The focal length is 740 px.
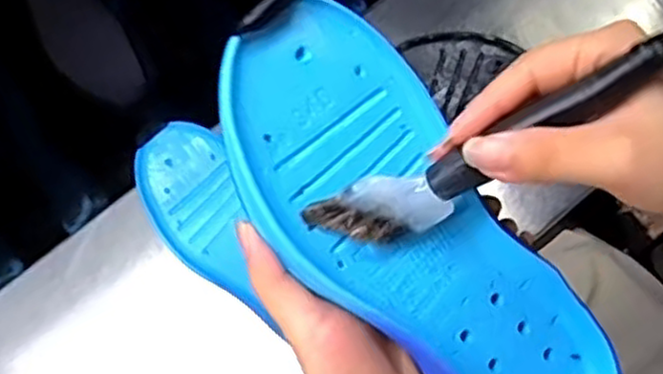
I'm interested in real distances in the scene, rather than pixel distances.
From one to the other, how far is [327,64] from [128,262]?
34.5cm

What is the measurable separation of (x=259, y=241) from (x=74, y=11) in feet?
1.392

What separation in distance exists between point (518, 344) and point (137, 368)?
14.64 inches

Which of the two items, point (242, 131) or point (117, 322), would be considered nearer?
point (242, 131)

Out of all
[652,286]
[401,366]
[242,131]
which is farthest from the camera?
[652,286]

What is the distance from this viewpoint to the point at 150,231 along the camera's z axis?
0.601 metres

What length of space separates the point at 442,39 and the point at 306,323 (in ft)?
1.135

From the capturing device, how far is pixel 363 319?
1.031 feet

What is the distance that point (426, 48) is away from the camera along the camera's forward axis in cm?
59.0

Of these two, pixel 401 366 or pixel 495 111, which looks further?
pixel 401 366

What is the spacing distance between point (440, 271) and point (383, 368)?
0.049 metres

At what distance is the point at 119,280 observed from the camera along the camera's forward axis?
59.9 cm

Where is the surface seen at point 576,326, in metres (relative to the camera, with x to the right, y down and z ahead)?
(0.115, 0.065, 0.332)

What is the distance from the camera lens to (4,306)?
60.5 cm

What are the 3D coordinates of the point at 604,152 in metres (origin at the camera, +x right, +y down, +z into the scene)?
(0.096, -0.012, 0.249)

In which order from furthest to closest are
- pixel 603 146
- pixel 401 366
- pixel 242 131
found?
pixel 401 366
pixel 242 131
pixel 603 146

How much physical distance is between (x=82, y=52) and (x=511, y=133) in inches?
19.20

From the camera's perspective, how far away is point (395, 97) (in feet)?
1.041

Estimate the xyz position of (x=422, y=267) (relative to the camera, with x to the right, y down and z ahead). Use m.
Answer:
(0.040, 0.035, 0.321)

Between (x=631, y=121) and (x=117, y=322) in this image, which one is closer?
(x=631, y=121)

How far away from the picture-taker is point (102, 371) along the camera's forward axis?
605 millimetres

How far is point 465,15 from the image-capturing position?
625 mm

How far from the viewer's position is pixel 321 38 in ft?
1.006
